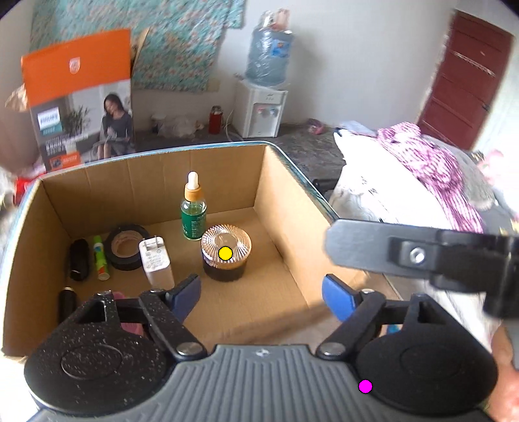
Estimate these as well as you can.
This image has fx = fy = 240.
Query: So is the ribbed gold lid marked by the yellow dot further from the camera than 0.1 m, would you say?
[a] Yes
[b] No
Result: [a] Yes
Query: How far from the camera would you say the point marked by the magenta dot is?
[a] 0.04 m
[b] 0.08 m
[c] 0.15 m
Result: [a] 0.04 m
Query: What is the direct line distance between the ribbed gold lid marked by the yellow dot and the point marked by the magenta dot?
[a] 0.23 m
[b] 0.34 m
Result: [a] 0.23 m
